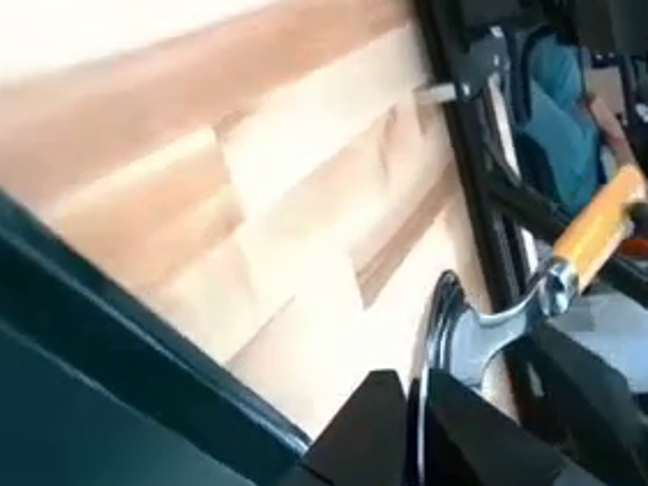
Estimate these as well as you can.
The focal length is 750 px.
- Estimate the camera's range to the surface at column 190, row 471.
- 268 millimetres
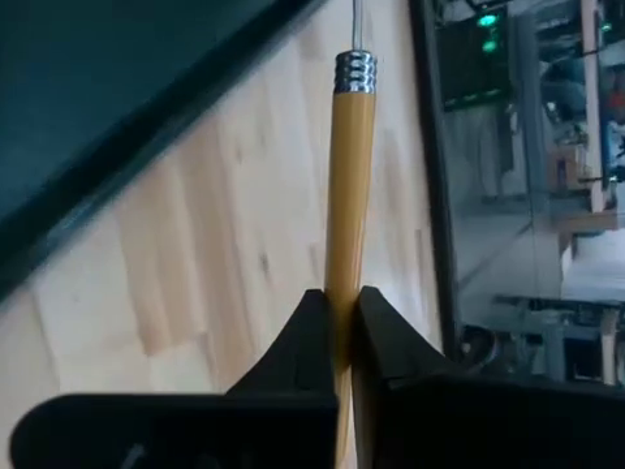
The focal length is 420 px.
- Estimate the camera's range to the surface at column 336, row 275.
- 97 millimetres
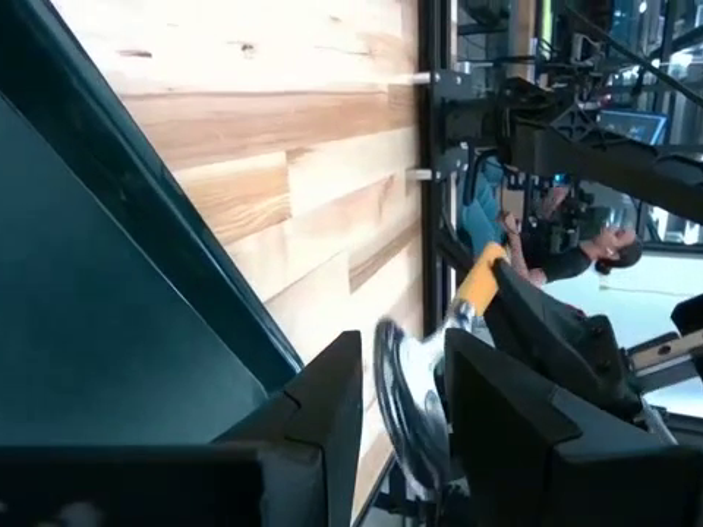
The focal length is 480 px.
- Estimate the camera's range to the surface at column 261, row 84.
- 278 millimetres
